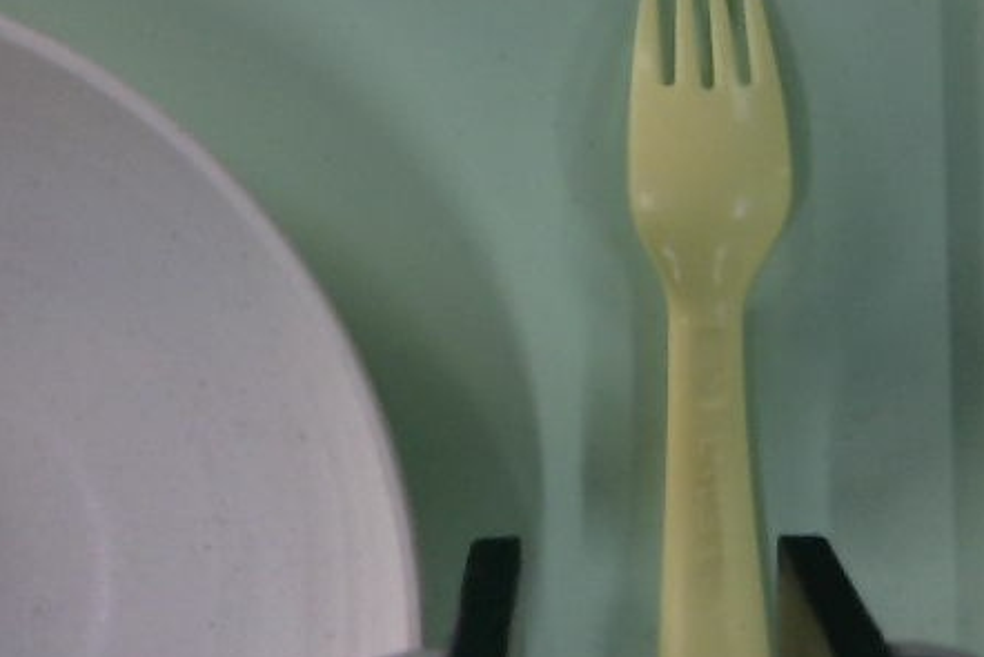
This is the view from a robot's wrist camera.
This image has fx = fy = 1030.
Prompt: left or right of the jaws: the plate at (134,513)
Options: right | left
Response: left

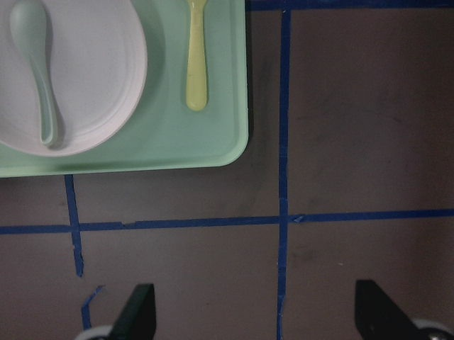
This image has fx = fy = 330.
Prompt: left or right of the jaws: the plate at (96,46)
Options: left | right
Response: left

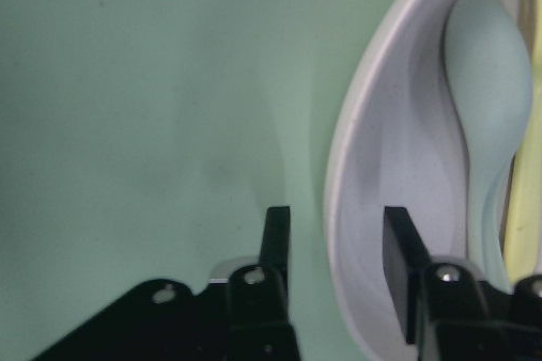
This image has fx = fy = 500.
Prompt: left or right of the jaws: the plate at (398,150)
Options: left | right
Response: right

